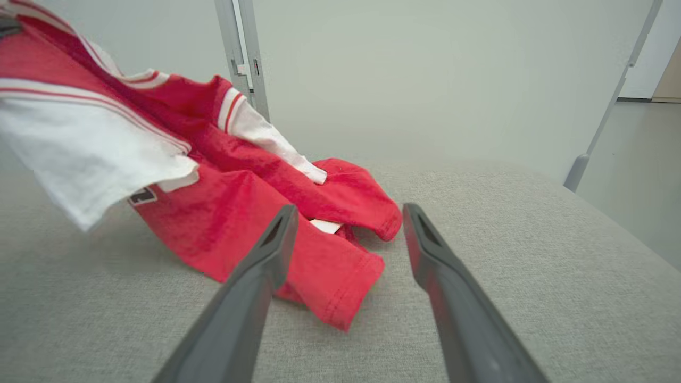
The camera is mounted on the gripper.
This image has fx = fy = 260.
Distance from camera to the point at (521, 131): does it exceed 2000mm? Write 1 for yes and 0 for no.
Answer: 0
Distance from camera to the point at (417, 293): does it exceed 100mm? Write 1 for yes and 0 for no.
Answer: 1
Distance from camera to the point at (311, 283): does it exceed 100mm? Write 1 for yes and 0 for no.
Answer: 1
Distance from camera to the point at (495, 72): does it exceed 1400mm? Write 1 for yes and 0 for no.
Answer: 0
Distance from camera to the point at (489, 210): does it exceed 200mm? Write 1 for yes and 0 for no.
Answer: 1
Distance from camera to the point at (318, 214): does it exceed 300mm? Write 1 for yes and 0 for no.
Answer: 0
